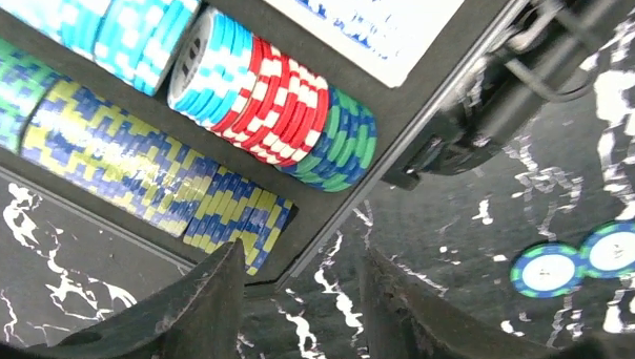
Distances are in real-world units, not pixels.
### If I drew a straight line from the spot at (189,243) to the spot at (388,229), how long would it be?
Approximately 118 millimetres.

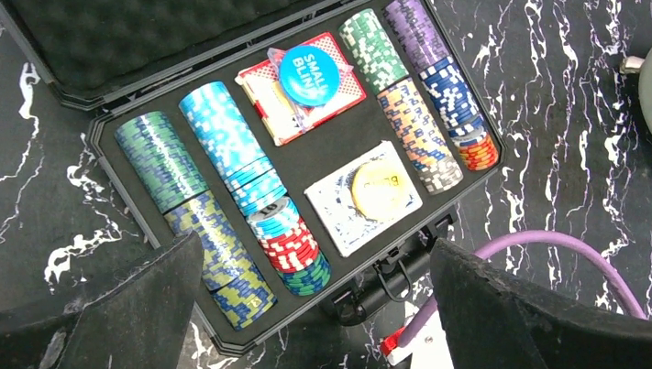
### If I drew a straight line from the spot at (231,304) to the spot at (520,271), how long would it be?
Approximately 343 millimetres.

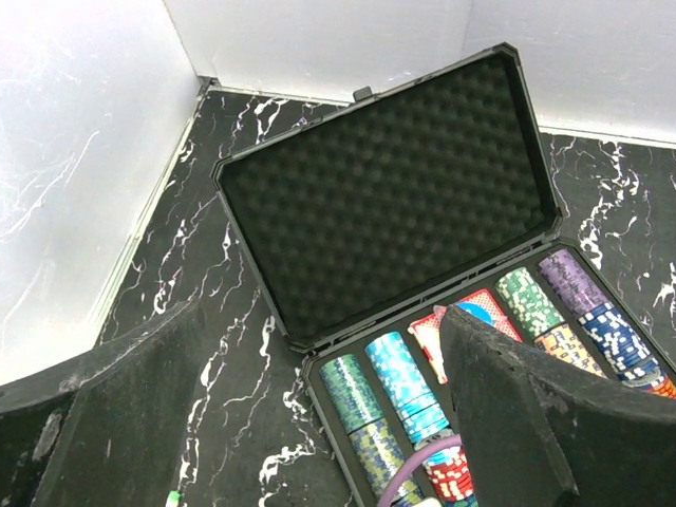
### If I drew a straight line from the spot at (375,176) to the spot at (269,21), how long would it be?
Approximately 306 millimetres.

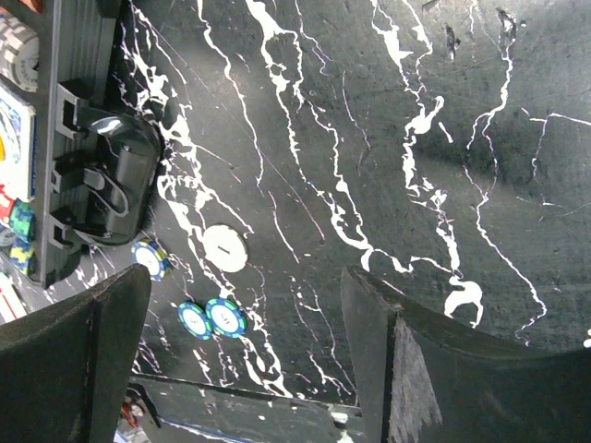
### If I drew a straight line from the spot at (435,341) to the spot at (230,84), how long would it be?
Approximately 208 millimetres.

